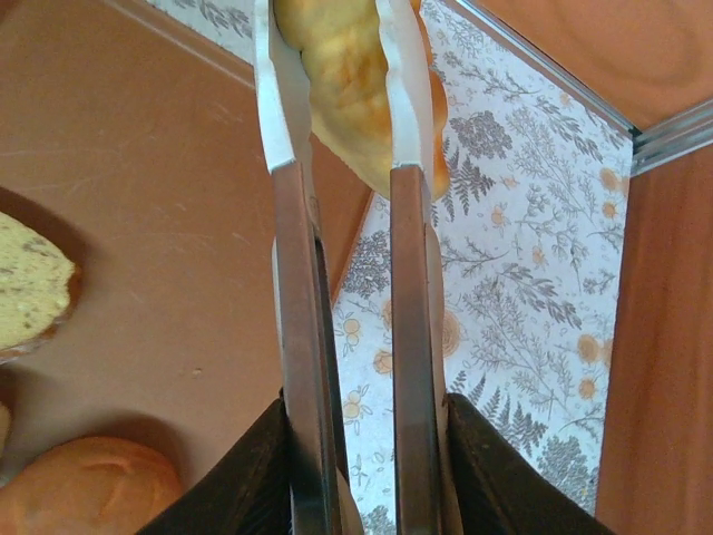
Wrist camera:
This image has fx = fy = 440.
distance between the surface at x=692, y=96 and the surface at x=81, y=265	63.8 cm.
nearer to lens (the surface at x=81, y=265 / the surface at x=692, y=96)	The surface at x=81, y=265.
the surface at x=599, y=307 depth from viewpoint	44.3 cm.
